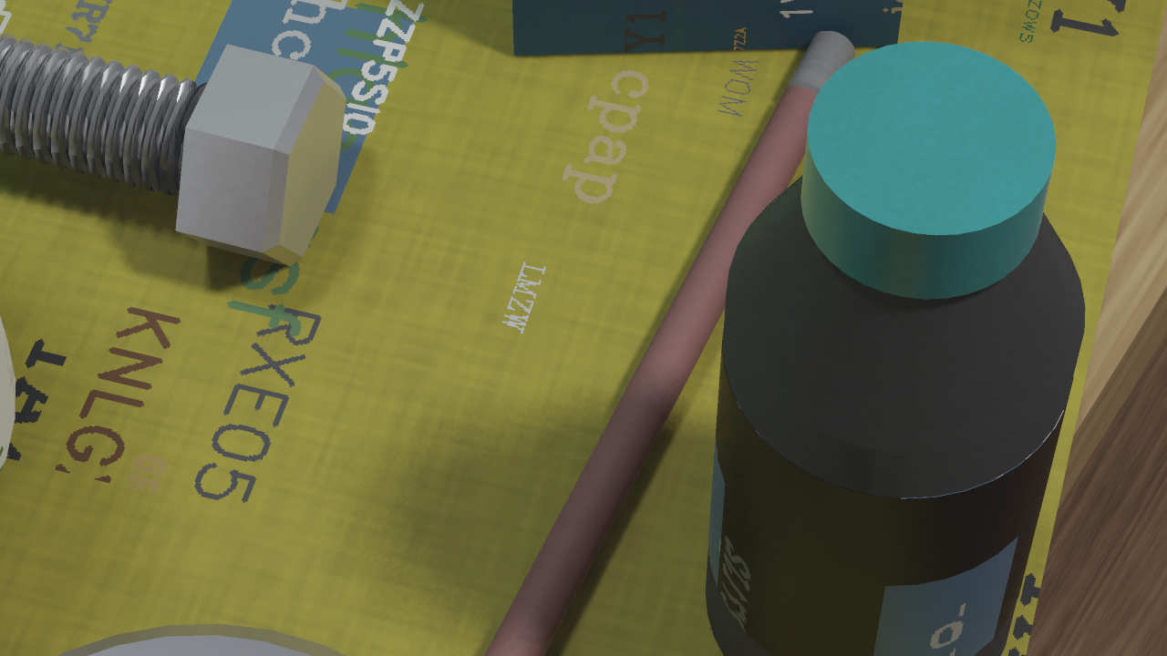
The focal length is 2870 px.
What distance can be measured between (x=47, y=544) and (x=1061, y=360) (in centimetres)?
16.6

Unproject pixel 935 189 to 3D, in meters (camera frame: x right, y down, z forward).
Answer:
(0.042, -0.016, 0.342)

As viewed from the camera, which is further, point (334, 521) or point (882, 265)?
point (334, 521)

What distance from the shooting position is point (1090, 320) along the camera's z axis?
0.469 meters

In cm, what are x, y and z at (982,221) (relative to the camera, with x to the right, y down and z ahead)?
(4.7, -1.3, 34.0)

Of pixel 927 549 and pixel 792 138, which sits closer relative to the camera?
pixel 927 549

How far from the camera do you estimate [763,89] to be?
0.496 m

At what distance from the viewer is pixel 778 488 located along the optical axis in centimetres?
38.1

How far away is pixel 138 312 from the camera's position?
469mm

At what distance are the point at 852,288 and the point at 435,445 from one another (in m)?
0.118

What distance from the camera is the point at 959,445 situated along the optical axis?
36.2 cm

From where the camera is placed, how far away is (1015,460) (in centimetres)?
37.2

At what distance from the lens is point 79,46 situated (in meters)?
0.502

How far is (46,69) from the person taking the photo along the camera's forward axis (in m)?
0.467

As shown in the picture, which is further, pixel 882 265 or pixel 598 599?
pixel 598 599

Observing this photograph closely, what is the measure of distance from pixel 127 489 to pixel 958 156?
163 mm

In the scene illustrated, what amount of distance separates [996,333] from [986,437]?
0.015 meters
